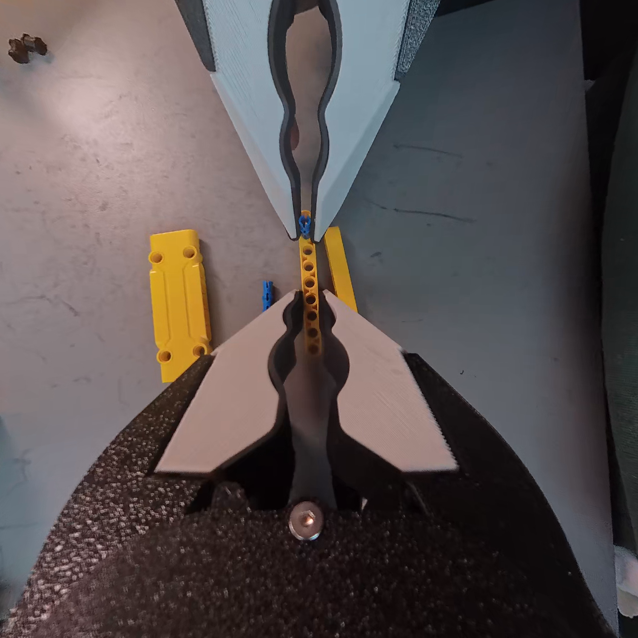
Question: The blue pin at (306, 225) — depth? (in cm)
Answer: ~13.7 cm

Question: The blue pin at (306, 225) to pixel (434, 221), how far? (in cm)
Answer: ~7.2 cm

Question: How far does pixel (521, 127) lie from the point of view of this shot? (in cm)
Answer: ~17.3 cm

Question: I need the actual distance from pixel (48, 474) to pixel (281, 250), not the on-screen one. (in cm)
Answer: ~15.2 cm

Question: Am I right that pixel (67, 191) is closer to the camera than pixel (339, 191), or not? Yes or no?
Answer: no

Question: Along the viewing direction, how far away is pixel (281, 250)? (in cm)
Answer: ~15.8 cm

